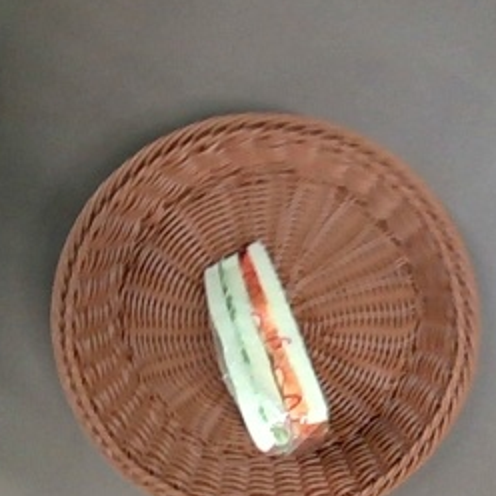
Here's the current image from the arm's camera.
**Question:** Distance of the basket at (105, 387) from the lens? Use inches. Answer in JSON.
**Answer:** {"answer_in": 22.0}

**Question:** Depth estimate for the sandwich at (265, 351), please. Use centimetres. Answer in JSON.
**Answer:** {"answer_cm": 50.0}

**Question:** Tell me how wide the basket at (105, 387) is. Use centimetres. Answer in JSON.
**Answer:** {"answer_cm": 29.0}

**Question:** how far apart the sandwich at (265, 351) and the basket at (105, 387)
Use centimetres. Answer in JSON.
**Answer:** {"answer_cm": 13.6}

